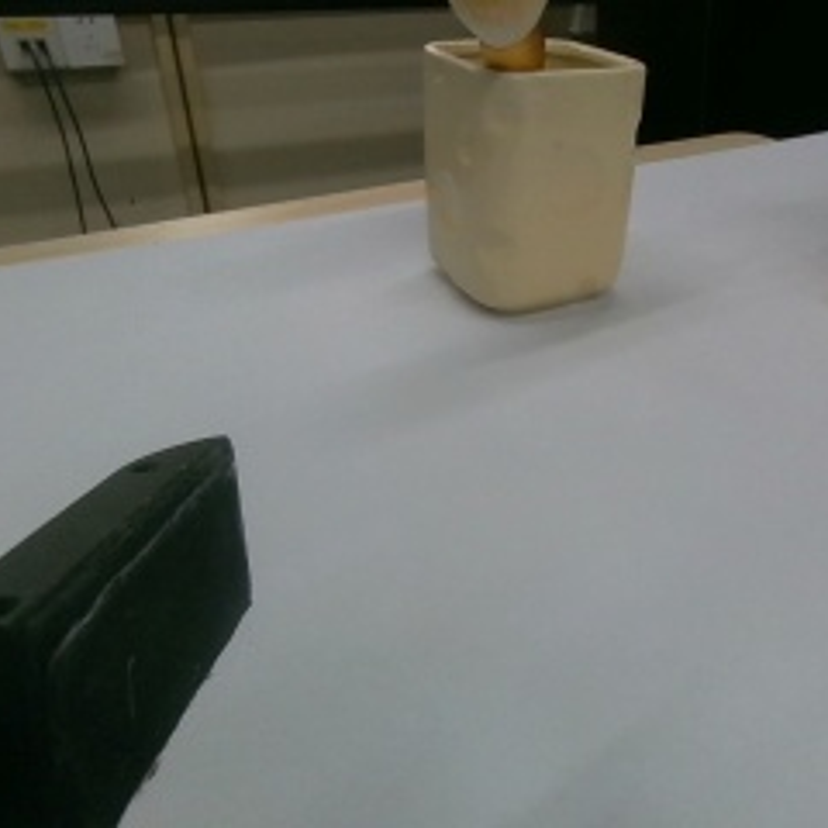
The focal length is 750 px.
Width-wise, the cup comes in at 4 inches.
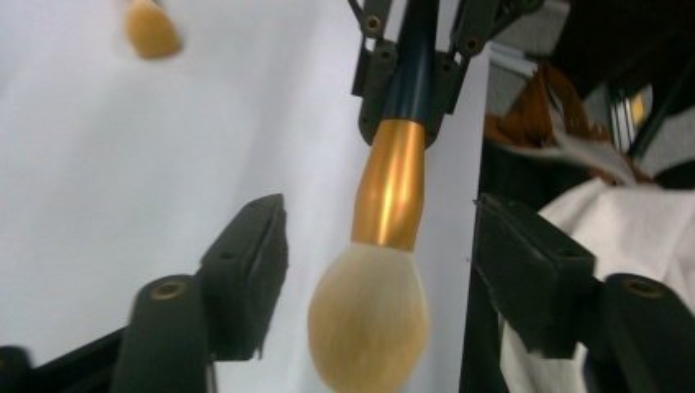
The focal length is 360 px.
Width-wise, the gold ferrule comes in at 1 inch.
